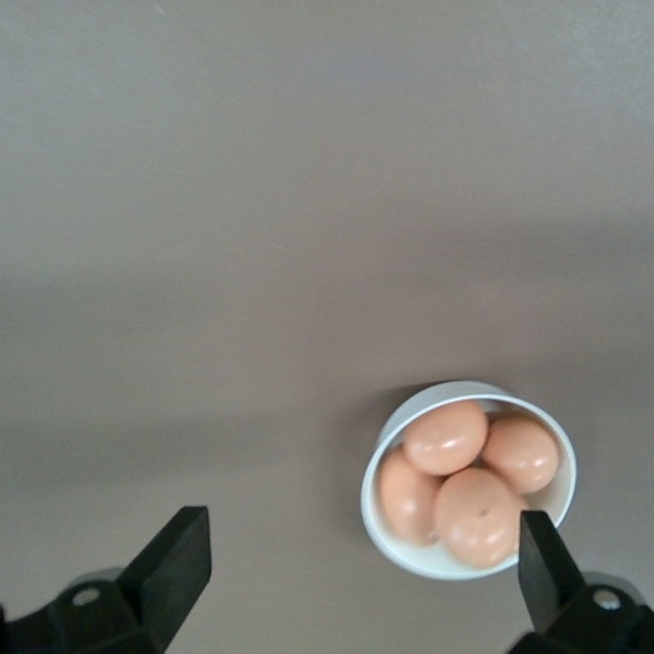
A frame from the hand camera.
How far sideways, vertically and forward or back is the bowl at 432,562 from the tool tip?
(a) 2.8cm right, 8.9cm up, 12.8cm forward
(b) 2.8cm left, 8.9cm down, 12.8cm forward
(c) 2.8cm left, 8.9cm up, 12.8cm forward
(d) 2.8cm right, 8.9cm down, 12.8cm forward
(d)
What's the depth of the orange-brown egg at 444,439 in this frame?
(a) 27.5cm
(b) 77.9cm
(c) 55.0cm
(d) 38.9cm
(a)
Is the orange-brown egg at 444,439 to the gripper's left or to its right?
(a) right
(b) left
(a)
